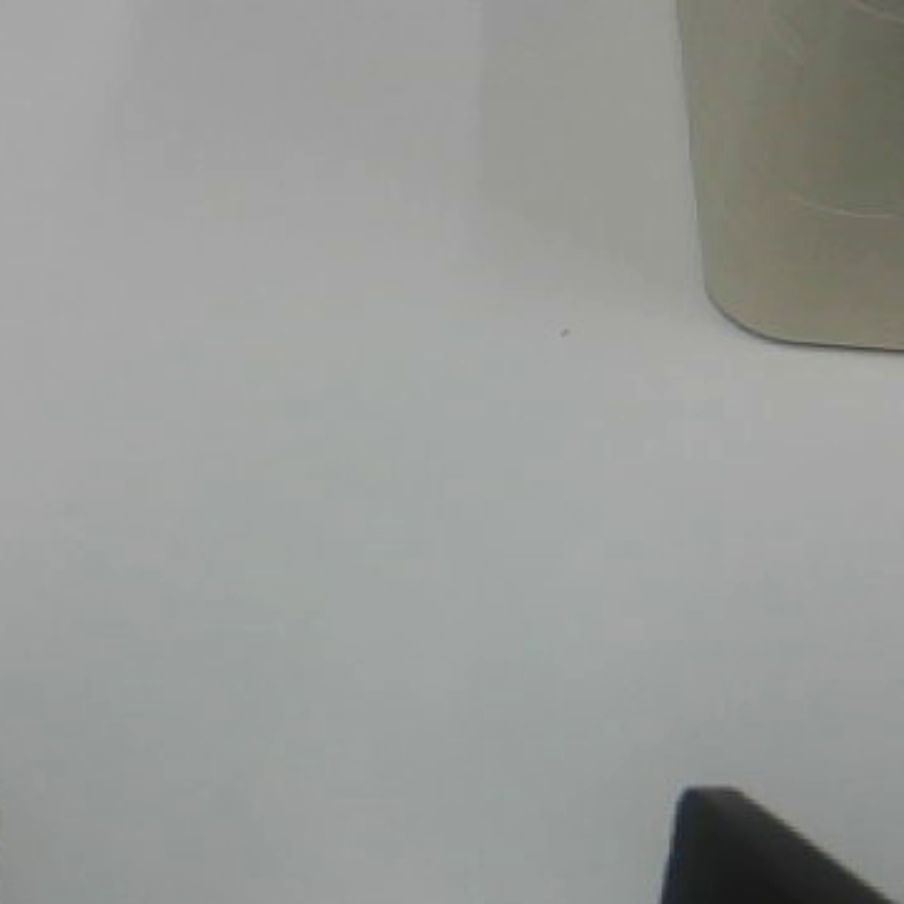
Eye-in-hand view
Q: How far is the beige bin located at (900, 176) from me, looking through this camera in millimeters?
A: 384 millimetres.
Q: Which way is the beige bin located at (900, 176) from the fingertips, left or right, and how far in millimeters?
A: 181 millimetres right.
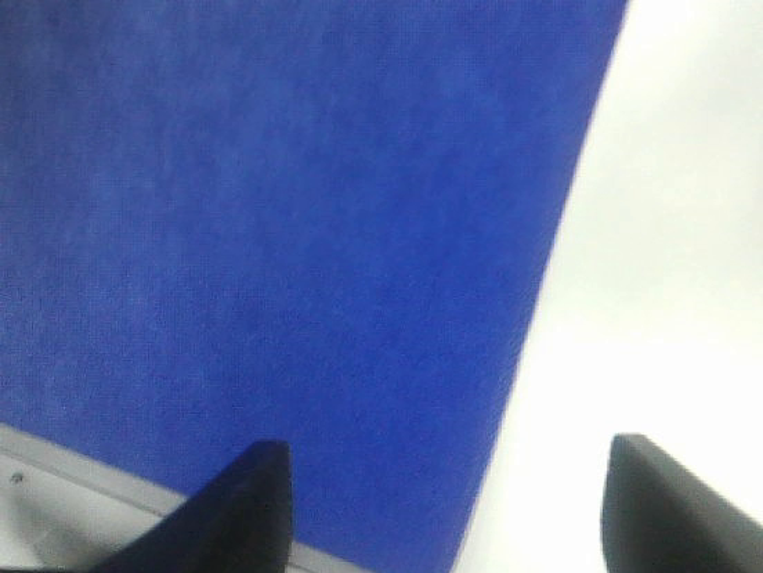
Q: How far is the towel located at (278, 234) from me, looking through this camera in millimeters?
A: 253 millimetres.
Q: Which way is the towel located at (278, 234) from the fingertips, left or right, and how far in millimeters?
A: 57 millimetres left.
